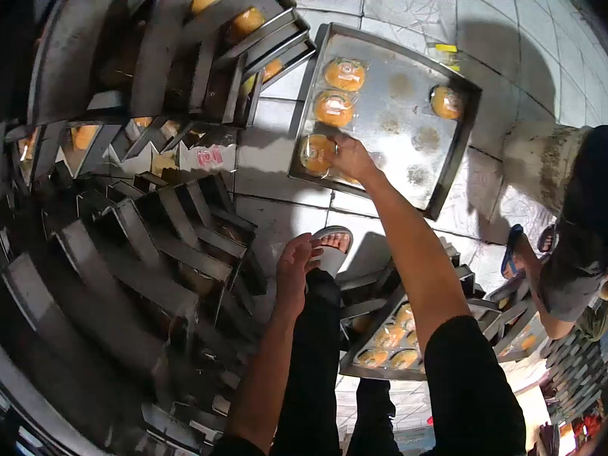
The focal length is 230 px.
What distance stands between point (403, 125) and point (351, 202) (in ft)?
0.93

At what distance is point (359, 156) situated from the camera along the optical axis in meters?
0.44

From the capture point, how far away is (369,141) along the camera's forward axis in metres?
0.60

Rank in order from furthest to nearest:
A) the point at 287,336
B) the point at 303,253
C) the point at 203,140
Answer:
the point at 203,140 → the point at 303,253 → the point at 287,336

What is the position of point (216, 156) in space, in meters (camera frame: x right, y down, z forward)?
(-0.266, -0.217, 0.655)

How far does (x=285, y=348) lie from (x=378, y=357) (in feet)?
1.66

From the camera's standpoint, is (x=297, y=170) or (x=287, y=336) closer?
(x=287, y=336)

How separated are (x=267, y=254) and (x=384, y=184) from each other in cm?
49.1

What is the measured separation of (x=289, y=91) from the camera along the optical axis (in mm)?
699

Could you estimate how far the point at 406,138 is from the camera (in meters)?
0.58

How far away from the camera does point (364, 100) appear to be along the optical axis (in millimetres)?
539

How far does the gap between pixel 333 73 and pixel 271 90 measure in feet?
0.96

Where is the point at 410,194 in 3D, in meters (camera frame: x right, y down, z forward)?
(0.319, -0.102, 0.647)

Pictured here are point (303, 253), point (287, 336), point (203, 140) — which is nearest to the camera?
point (287, 336)

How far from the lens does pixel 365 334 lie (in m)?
0.67

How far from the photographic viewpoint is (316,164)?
62.2 cm

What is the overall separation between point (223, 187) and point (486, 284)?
108.6 cm

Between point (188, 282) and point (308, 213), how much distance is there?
41.1 cm

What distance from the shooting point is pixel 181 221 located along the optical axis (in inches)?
18.39

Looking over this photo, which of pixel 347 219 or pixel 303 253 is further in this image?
pixel 347 219

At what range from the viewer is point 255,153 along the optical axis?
0.64 metres

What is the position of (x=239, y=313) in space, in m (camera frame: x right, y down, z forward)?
(-0.179, 0.237, 0.600)

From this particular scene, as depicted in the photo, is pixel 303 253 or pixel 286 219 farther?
pixel 286 219
